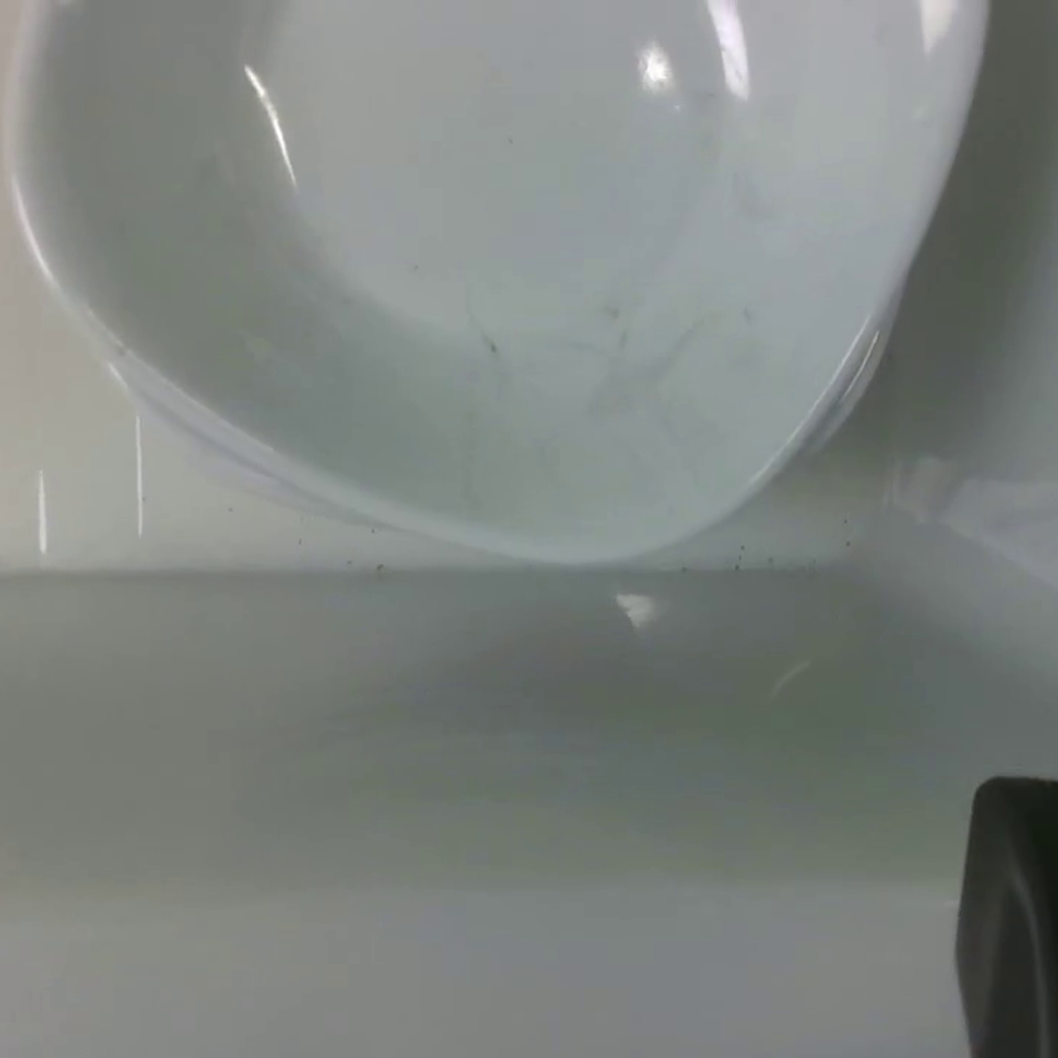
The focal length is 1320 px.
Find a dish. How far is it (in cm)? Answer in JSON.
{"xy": [531, 296], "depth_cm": 20.3}
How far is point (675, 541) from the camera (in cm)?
19.5
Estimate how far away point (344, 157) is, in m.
0.199
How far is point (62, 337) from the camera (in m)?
0.269
